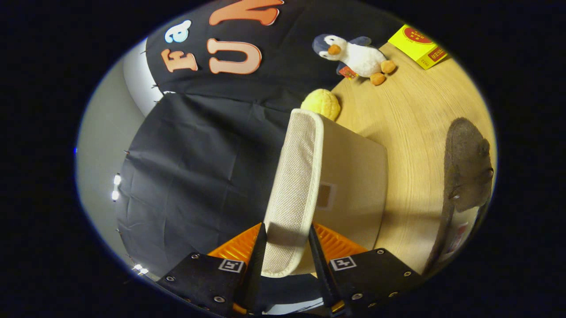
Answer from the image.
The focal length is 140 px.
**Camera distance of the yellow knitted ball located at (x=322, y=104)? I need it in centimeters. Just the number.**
42.0

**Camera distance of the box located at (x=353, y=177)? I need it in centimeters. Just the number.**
18.1

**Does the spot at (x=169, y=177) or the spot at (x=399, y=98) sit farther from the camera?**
spot at (x=169, y=177)

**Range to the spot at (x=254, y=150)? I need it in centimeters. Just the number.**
95.8

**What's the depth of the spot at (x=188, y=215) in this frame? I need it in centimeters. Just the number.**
79.7

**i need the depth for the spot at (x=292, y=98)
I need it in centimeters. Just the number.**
86.7

